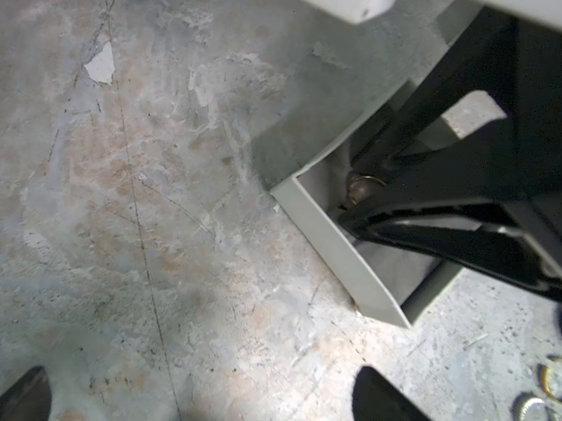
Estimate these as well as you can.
Input: Distance of the spot at column 21, row 135 from the lens (cm)? Leave out the unit.
Output: 13.9
Input: Depth of the spot at column 94, row 112 from the viewer (cm)? Leave out the unit.
Output: 15.1
Input: How far away from the viewer does the spot at column 466, row 296 sit (cm)? Leave out the unit.
Output: 19.9
Input: Say the depth of the spot at column 8, row 92. Measure in cm. Leave out the unit.
Output: 13.9
Input: Report the depth value at the spot at column 210, row 220. Measure in cm. Leave out the unit.
Output: 16.4
Input: How much distance separates the camera from the spot at column 220, row 327 (cm)? Leave out the unit.
Output: 16.0
